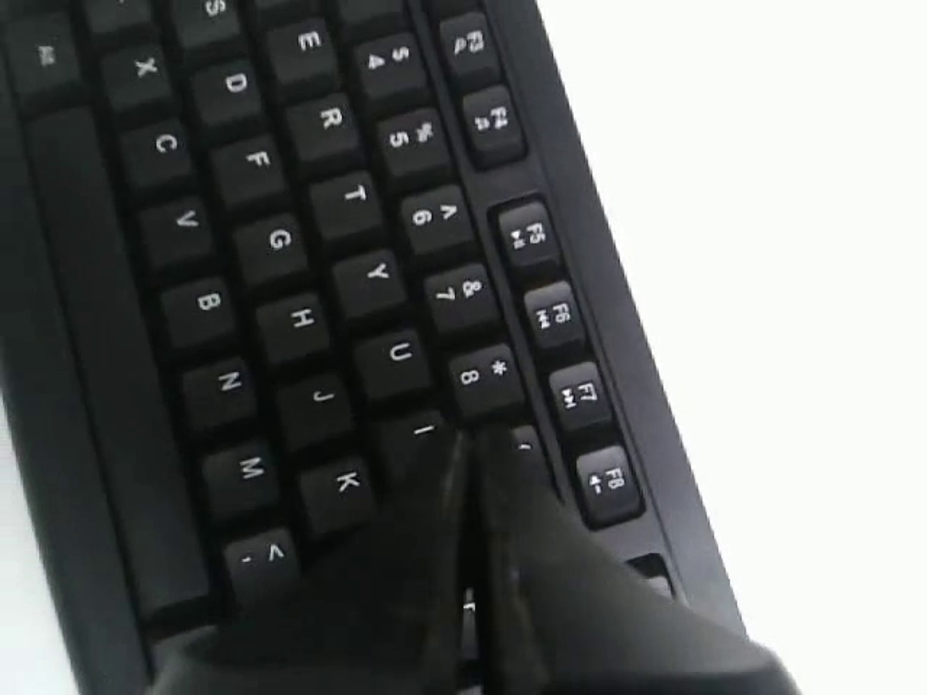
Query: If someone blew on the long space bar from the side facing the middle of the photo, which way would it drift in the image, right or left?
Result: Left
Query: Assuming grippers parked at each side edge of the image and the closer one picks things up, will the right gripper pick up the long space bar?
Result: No
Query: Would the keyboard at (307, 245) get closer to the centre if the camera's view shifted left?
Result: Yes
